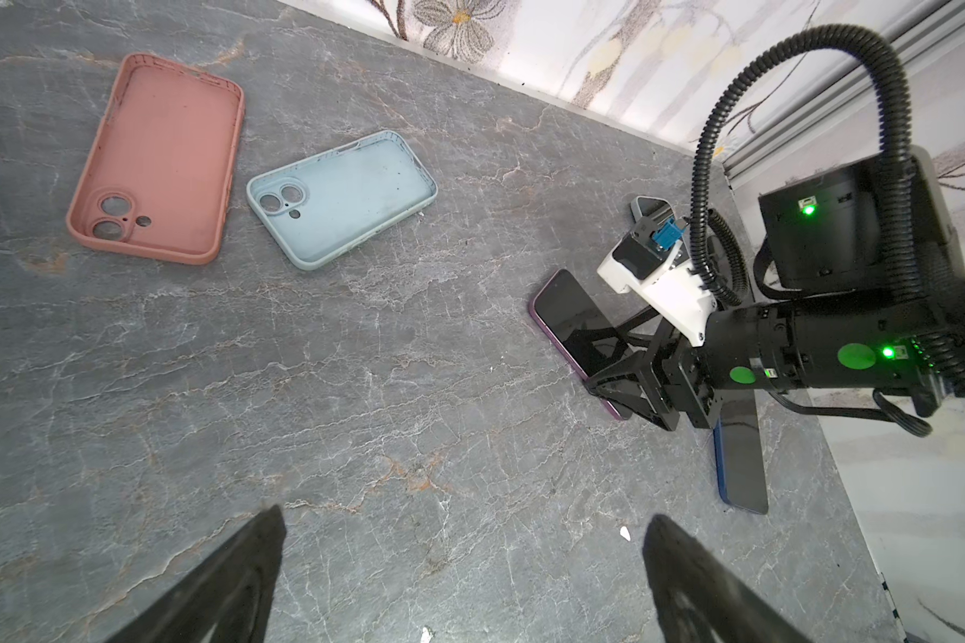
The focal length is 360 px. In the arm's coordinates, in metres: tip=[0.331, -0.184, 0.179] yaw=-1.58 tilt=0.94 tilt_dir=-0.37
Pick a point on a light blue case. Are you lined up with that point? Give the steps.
Light blue case: at (343, 198)
Going straight down, the gripper lands at: (343, 503)
Error right in the image ≈ -0.027 m
Error up in the image ≈ 0.217 m
Image right, in the arm's axes = (cos(yaw), sin(yaw)) = (cos(-1.58), sin(-1.58)) = (-0.009, -1.000)
Image up, in the arm's axes = (-sin(yaw), cos(yaw)) = (1.000, -0.009)
Move = error right × image right + error up × image up = -0.027 × (-0.009, -1.000) + 0.217 × (1.000, -0.009) = (0.217, 0.025) m
New position = tip + move = (0.331, -0.184) + (0.217, 0.025) = (0.548, -0.159) m
Length of the move = √(0.217² + 0.025²) = 0.218 m
Lined up (within 0.02 m)? 0.218 ≥ 0.02, so no
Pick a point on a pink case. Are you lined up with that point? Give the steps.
Pink case: at (154, 158)
Going straight down, the gripper lands at: (343, 503)
Error right in the image ≈ -0.151 m
Error up in the image ≈ 0.205 m
Image right, in the arm's axes = (cos(yaw), sin(yaw)) = (cos(-1.58), sin(-1.58)) = (-0.009, -1.000)
Image up, in the arm's axes = (-sin(yaw), cos(yaw)) = (1.000, -0.009)
Move = error right × image right + error up × image up = -0.151 × (-0.009, -1.000) + 0.205 × (1.000, -0.009) = (0.206, 0.149) m
New position = tip + move = (0.331, -0.184) + (0.206, 0.149) = (0.537, -0.035) m
Length of the move = √(0.206² + 0.149²) = 0.254 m
Lined up (within 0.02 m)? 0.254 ≥ 0.02, so no
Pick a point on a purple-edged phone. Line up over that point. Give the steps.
Purple-edged phone: at (574, 318)
Going straight down, the gripper lands at: (343, 503)
Error right in the image ≈ 0.207 m
Error up in the image ≈ 0.154 m
Image right, in the arm's axes = (cos(yaw), sin(yaw)) = (cos(-1.58), sin(-1.58)) = (-0.009, -1.000)
Image up, in the arm's axes = (-sin(yaw), cos(yaw)) = (1.000, -0.009)
Move = error right × image right + error up × image up = 0.207 × (-0.009, -1.000) + 0.154 × (1.000, -0.009) = (0.152, -0.208) m
New position = tip + move = (0.331, -0.184) + (0.152, -0.208) = (0.483, -0.392) m
Length of the move = √(0.152² + (-0.208)²) = 0.258 m
Already lined up (within 0.02 m)? 0.258 ≥ 0.02, so no
